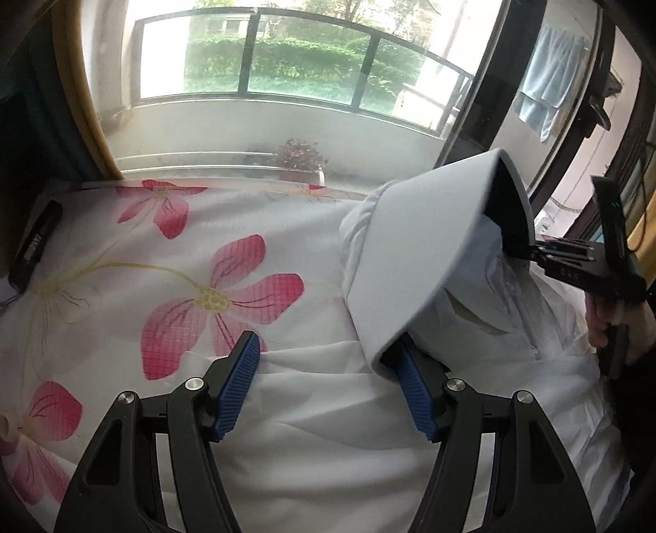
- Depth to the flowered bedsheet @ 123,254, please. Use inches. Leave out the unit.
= 5.1
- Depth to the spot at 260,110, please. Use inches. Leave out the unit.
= 48.9
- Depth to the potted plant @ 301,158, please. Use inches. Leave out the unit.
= 55.6
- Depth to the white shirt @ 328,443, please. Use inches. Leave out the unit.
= 3.7
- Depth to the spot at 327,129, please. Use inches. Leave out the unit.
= 55.6
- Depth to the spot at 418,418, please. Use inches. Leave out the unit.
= 2.9
